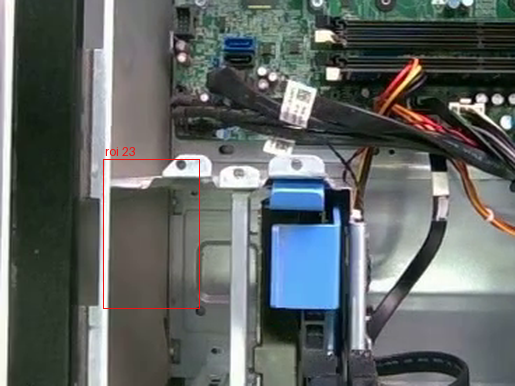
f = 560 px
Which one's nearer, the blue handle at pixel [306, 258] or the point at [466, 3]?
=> the blue handle at pixel [306, 258]
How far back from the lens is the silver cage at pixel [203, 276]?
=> 335 mm
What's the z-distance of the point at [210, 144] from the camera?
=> 326 mm
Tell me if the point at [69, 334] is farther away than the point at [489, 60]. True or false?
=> false
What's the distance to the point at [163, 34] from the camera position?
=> 300 mm
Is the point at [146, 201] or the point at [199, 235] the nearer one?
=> the point at [146, 201]
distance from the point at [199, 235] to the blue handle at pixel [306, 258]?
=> 168 mm
